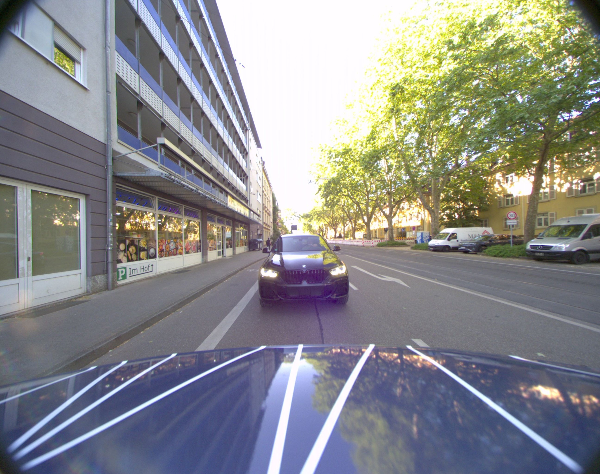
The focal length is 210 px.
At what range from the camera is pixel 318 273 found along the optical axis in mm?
4017

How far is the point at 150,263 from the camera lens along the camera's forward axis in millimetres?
7548

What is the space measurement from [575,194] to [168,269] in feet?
115

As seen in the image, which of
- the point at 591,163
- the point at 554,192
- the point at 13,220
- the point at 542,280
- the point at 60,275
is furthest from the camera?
the point at 554,192

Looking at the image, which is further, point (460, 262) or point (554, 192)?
point (554, 192)

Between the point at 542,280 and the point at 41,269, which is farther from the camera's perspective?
the point at 542,280

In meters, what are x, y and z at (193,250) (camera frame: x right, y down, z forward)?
(-5.57, 0.57, 10.88)

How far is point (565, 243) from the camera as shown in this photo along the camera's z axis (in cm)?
1094

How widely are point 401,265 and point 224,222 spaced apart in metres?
12.8

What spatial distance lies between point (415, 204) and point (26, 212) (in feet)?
175

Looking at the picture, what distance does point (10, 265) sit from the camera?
3.83 metres

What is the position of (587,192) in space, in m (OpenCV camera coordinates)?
(27.26, -4.46, 20.07)

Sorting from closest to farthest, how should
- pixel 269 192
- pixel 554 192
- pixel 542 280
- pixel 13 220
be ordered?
pixel 13 220 → pixel 542 280 → pixel 554 192 → pixel 269 192

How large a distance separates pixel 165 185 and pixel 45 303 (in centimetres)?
373

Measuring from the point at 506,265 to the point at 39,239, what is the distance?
59.1ft

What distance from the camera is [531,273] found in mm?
8680

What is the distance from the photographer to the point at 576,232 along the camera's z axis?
11946mm

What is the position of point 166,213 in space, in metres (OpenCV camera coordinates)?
(-6.44, -1.24, 10.05)

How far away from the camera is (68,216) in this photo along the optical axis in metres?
4.86

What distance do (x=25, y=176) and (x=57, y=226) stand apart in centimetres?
115

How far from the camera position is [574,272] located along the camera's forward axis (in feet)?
29.9

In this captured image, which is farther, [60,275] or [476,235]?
[476,235]

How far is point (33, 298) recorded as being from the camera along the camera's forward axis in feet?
13.6
